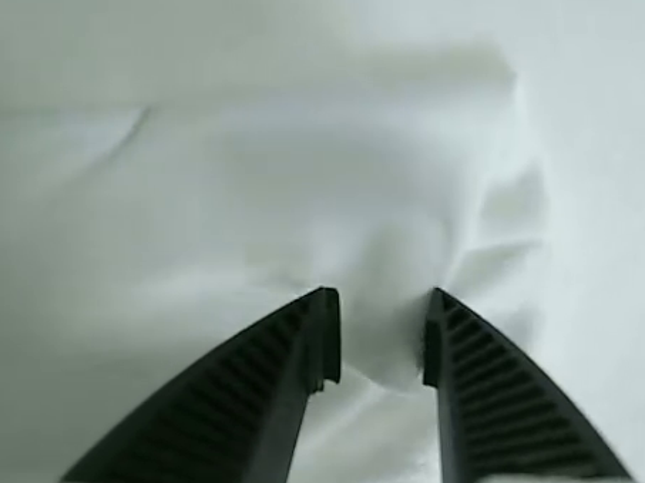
farther from camera: the point at (323, 453) than the point at (135, 73)?
(1) No
(2) Yes
2

Can you measure the point at (288, 325) to the white shirt located at (261, 177)?
0.032 metres

Depth reading at the white shirt located at (261, 177)?
(1) 0.076 metres
(2) 0.236 metres
(3) 0.133 metres
3

Could you estimate how far the point at (107, 378) is from the camera?
(1) 0.069 metres
(2) 0.147 metres
2

How far into the scene is the point at (66, 160), counting from the camera?
(1) 0.136 metres
(2) 0.199 metres
1

please estimate depth for the point at (637, 386)
(1) 0.144 metres
(2) 0.097 metres
1

What's the 3D distance the point at (637, 352) to the point at (323, 453)?
(1) 0.073 metres
(2) 0.037 metres
(3) 0.019 metres
(4) 0.144 metres
1

Any idea how far the point at (135, 73) is from the point at (107, 378)?
(1) 0.127 metres
(2) 0.067 metres
2

